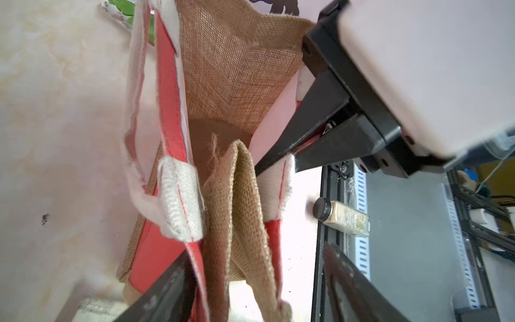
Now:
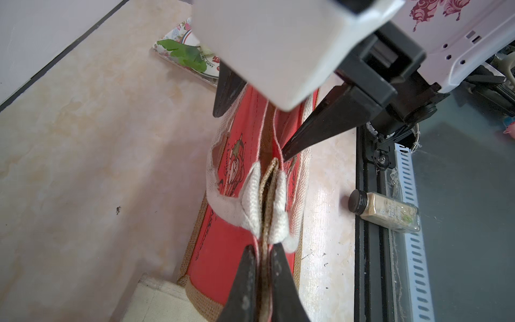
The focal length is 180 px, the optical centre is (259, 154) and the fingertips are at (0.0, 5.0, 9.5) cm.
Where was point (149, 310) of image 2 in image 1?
out of view
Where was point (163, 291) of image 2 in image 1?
[112, 313]
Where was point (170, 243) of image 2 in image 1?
[118, 258]
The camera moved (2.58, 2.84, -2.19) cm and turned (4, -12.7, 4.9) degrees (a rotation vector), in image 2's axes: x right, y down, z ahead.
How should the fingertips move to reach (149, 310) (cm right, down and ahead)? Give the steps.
Match in image 1: out of view, so can't triangulate
Depth by eye: about 23.2 cm
Right of the camera: about -14.2 cm
Down from the camera: about 18.9 cm
Offset = (right, down, depth) - fingertips = (-14.2, 18.9, 23.2) - (0.0, 5.0, 9.5) = (-14.2, 13.9, 13.7) cm
Between the fingers? no
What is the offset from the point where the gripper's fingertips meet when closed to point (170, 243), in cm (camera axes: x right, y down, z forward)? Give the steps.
Match in image 1: (118, 258)
Lens distortion: small
With the camera's turn undone = (118, 258) rotated by (-4, 12.7, -4.9) degrees = (178, 270)
Shift in y = 270 - 243 = 27 px
Pixels from centre = 270 - 154 = 116 px
Depth = (focal length * move down - pixels from centre * move ahead) / shift = (180 * 2.84 - 116 * (-2.19)) / 27 = (511.2 - (-254.04)) / 27 = 765.24 / 27 = 28.3 cm
Right of the camera: about -14.0 cm
Down from the camera: about 13.1 cm
Offset = (right, down, depth) - fingertips = (-14.0, 13.1, 28.3) - (0.0, 5.0, 9.5) = (-14.0, 8.1, 18.8) cm
Between the fingers? no
